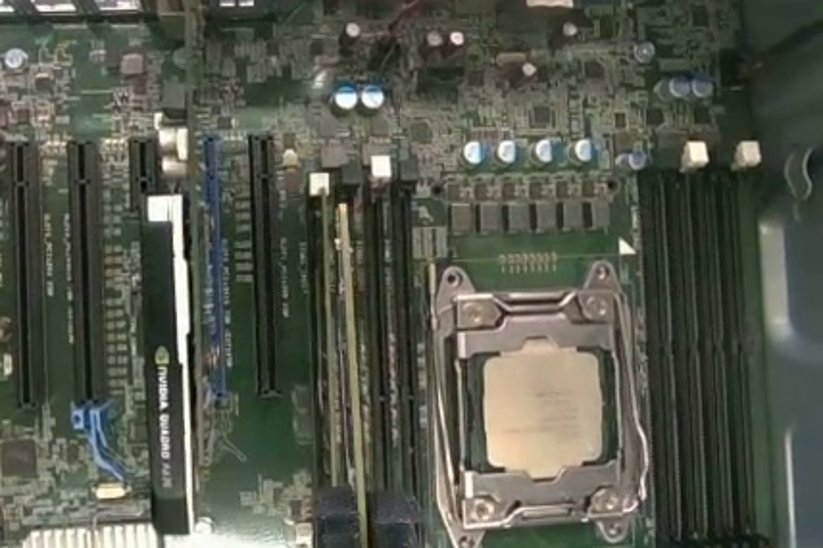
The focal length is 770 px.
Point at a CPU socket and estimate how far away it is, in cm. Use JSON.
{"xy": [539, 402], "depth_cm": 26.9}
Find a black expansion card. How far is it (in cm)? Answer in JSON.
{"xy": [166, 352], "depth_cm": 19.7}
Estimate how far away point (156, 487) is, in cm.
19.6
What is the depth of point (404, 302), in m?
0.268
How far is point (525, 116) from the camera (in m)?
0.280
